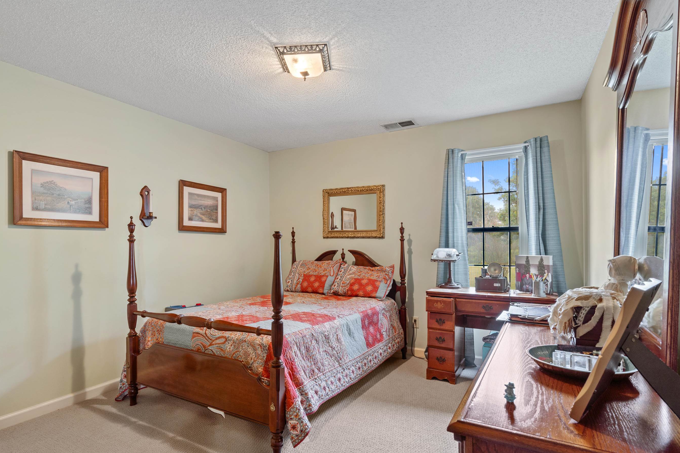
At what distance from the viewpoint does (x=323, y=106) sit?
3.45m

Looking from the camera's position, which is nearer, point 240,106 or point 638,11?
point 638,11

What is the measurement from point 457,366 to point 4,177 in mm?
3885

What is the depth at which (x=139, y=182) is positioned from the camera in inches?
135

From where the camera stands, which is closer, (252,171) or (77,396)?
(77,396)

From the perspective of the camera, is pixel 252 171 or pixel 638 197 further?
pixel 252 171

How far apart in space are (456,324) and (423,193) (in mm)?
1460

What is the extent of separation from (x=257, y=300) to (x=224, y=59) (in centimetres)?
221

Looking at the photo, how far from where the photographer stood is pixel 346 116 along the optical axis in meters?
3.70

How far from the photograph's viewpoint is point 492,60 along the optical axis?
102 inches

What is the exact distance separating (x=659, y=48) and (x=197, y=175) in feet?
12.6

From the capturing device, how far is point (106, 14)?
2.07m

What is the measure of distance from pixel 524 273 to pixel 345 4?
252 centimetres

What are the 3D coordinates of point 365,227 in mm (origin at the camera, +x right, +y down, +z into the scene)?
(299, 16, 4375)

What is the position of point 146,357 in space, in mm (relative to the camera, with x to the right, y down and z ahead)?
(-1456, 985, 2740)

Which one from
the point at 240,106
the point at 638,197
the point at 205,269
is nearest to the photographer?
the point at 638,197

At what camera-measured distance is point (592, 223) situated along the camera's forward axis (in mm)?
2824

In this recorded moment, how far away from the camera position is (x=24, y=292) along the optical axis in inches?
104

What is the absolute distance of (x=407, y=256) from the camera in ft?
13.5

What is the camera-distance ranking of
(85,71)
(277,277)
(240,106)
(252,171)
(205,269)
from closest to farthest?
(277,277), (85,71), (240,106), (205,269), (252,171)

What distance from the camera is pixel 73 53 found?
247cm

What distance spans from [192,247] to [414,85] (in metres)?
2.71

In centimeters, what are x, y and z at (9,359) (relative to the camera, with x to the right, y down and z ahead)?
(-231, 93, 255)
